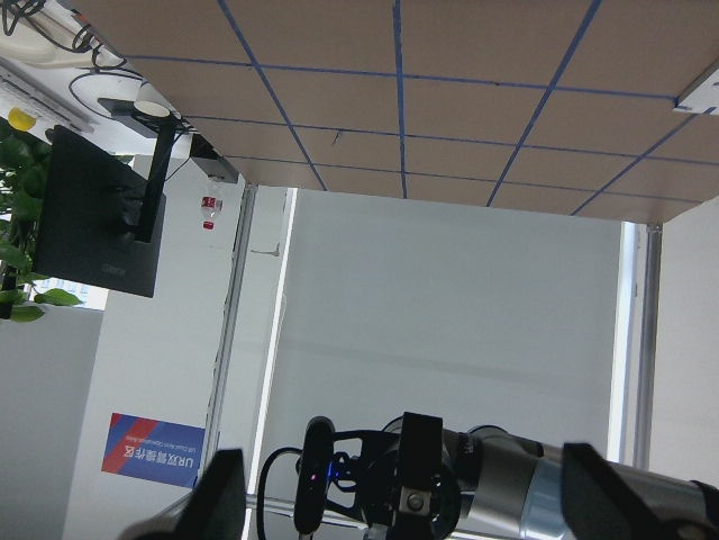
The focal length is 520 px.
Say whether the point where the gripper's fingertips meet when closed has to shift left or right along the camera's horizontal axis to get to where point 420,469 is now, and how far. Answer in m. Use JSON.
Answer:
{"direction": "right", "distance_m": 0.028}

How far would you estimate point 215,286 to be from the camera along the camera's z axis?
8.769ft

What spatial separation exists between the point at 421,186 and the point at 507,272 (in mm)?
1315

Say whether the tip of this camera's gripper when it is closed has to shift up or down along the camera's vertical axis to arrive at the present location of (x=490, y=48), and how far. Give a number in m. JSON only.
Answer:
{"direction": "up", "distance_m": 0.376}

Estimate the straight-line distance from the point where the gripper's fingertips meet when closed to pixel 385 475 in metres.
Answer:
0.261

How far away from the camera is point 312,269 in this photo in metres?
2.700

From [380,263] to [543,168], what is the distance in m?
1.538

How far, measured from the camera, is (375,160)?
1248 millimetres

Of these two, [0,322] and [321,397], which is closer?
[321,397]

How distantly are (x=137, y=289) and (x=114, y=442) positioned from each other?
5.195 feet

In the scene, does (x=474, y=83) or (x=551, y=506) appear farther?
(x=474, y=83)

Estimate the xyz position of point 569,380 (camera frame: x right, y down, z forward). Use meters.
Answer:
(0.981, 0.513, 2.458)

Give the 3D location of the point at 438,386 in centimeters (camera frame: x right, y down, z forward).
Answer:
(37.8, 55.6, 253.6)

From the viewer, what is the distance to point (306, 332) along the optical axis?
266.0 cm

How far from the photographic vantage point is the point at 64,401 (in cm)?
273.9

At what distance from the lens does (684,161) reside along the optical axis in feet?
3.394

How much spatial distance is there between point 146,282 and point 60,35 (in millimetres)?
699

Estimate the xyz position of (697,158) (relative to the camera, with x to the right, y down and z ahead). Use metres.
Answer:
(0.652, -0.221, 1.008)

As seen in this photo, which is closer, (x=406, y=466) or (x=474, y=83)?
(x=406, y=466)

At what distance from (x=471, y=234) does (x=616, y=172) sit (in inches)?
58.06

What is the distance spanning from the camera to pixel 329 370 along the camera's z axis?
2.616 m

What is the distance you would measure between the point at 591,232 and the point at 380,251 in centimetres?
103.5

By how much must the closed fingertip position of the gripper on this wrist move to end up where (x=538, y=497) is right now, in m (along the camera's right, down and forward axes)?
(0.150, 0.149, 0.315)

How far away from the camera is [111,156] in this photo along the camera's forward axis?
1288 millimetres

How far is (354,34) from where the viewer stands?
0.749 metres

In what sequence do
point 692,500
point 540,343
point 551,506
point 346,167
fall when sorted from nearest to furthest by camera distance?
1. point 551,506
2. point 692,500
3. point 346,167
4. point 540,343

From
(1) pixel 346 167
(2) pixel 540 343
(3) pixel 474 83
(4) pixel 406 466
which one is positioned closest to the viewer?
(4) pixel 406 466
